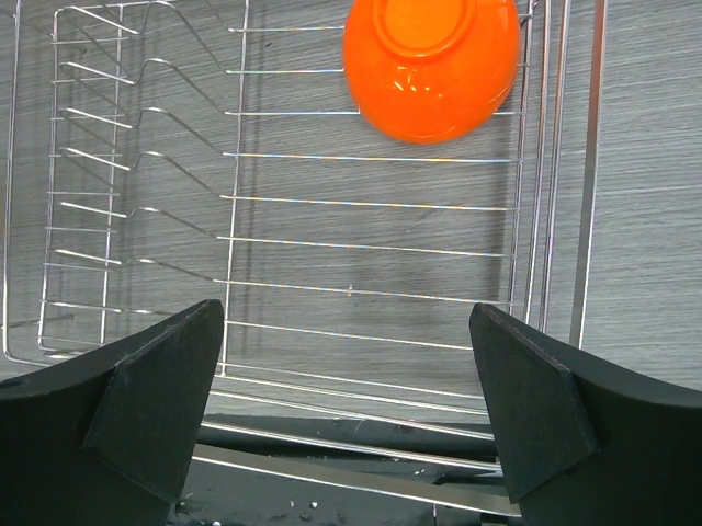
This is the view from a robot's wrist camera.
(1) Moving forward 0.074m along where it's aimed, does the hand stay short of the bowl at (430, 65)?
1: Yes 2: No
Solution: 1
(2) Looking at the image, is the bowl at (430, 65) situated on the gripper's left or right?
1: left 2: right
Solution: 2
